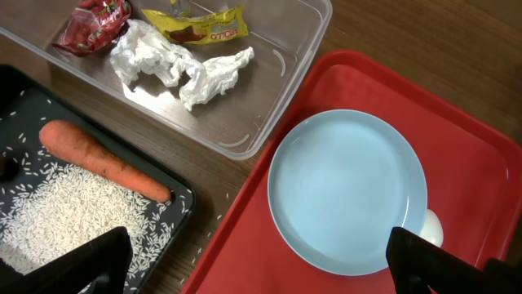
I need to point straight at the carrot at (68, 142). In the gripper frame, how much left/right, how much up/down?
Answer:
20.2 cm to the left, then 4.3 cm down
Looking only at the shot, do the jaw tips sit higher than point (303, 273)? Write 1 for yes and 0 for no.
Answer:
1
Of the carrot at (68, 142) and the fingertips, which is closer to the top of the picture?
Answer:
the carrot at (68, 142)
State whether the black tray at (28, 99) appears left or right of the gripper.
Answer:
left
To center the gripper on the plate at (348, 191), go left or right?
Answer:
right
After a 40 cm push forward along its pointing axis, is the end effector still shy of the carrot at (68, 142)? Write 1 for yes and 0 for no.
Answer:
0
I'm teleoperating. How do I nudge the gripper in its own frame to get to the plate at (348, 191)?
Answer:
10.5 cm to the right, then 11.4 cm down, then 19.1 cm forward
